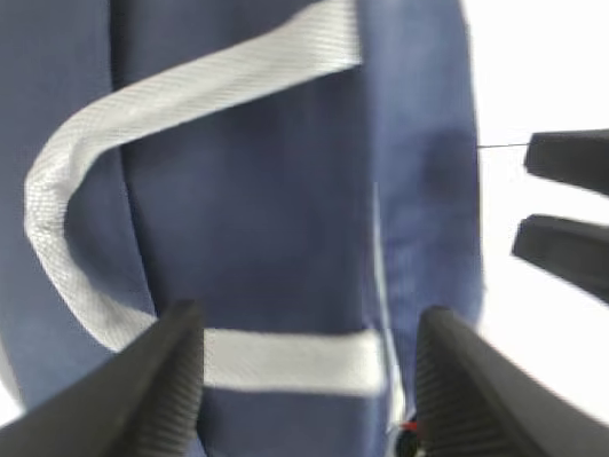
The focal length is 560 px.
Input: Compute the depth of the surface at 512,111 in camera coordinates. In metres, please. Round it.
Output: 0.76 metres
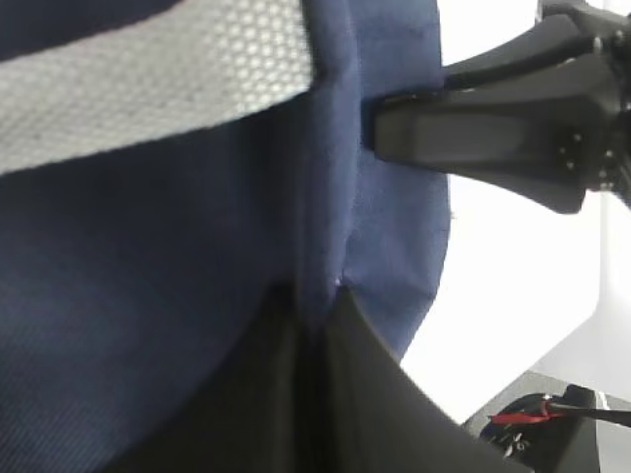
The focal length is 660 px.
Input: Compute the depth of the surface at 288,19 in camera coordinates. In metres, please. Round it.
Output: 0.09 metres
